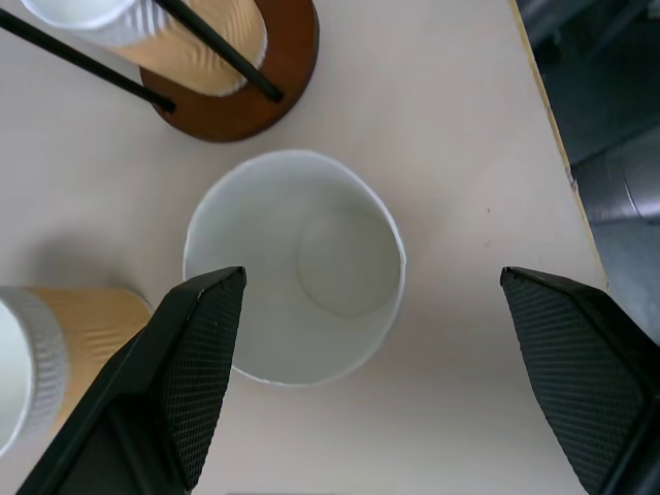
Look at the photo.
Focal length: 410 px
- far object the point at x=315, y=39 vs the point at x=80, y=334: The point at x=315, y=39.
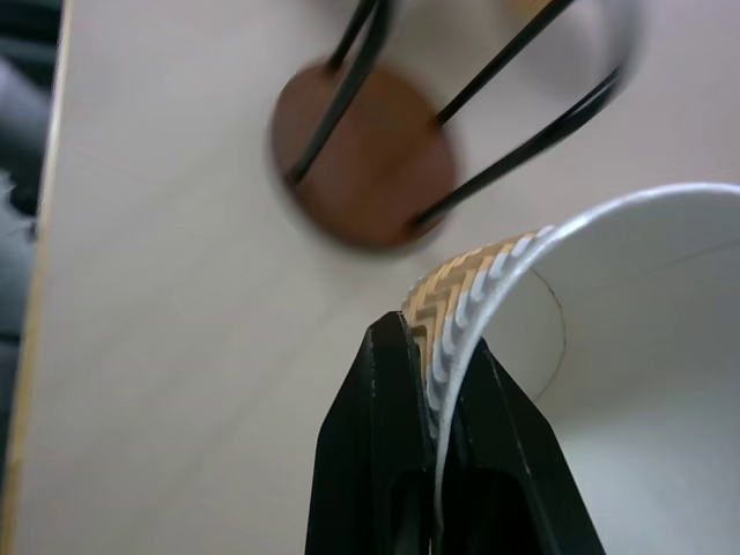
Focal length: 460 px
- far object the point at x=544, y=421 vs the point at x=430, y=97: The point at x=430, y=97.
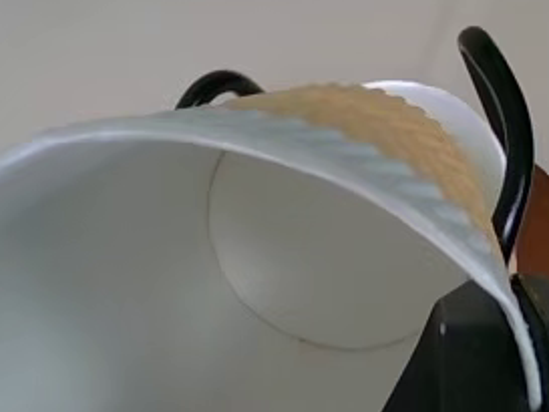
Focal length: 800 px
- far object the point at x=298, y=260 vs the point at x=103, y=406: The point at x=298, y=260.
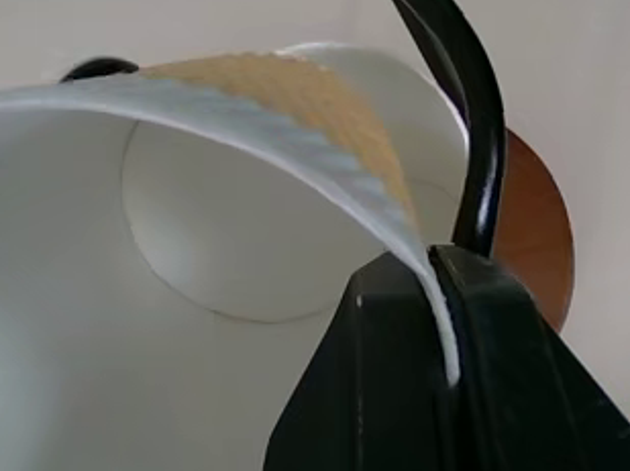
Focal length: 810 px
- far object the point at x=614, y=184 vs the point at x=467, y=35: The point at x=614, y=184.
